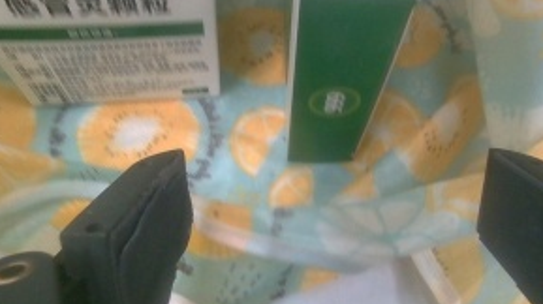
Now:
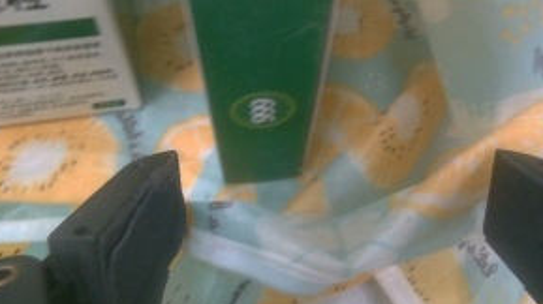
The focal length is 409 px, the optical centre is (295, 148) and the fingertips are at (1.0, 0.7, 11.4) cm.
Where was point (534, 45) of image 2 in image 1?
out of view
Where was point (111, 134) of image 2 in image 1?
[194, 116]
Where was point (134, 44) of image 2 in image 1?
[219, 41]
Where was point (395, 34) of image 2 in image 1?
[442, 48]
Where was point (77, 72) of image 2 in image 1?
[178, 63]
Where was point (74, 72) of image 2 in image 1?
[175, 62]
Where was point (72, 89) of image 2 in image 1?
[170, 76]
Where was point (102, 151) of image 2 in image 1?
[187, 129]
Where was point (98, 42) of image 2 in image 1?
[199, 40]
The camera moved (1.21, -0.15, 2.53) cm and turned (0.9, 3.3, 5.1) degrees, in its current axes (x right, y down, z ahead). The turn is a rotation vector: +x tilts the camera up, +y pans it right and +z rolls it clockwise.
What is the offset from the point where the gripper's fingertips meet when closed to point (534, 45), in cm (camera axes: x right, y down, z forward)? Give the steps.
In image 1: out of view, so can't triangulate
Depth by eye ≈ 12.0 cm
Right of the camera = (x - centre x) · depth / focal length = (534 - 295) · 12.0 / 409 = 7.0 cm
Down from the camera = (y - centre y) · depth / focal length = (45 - 148) · 12.0 / 409 = -3.0 cm
From the fingertips = (right, down, depth) - fingertips = (7.0, -3.0, 12.0) - (1.0, 0.7, 11.4) = (6.0, -3.7, 0.6) cm
Would closing now pinch that exact spot? no
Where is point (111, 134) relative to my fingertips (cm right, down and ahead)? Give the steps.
In image 1: (194, 116)
Lens distortion: small
Corrected for the turn = (194, 116) rotated by (-0.9, -3.3, -5.1) degrees = (167, 132)
Shift in x = 167 - 111 = 56 px
Pixels from centre = 167 - 295 = -128 px
Depth = (focal length · move right - pixels from centre · move ahead) / shift = (409 · 1.21 - (-128) · 2.53) / 56 = (494.89 - (-323.84)) / 56 = 818.73 / 56 = 14.6 cm
Right of the camera = (x - centre x) · depth / focal length = (111 - 295) · 14.6 / 409 = -6.6 cm
Down from the camera = (y - centre y) · depth / focal length = (134 - 148) · 14.6 / 409 = -0.5 cm
From the fingertips = (right, down, depth) - fingertips = (-6.6, -0.5, 14.6) - (1.0, 0.7, 11.4) = (-7.6, -1.2, 3.2) cm
Would closing now pinch that exact spot? no
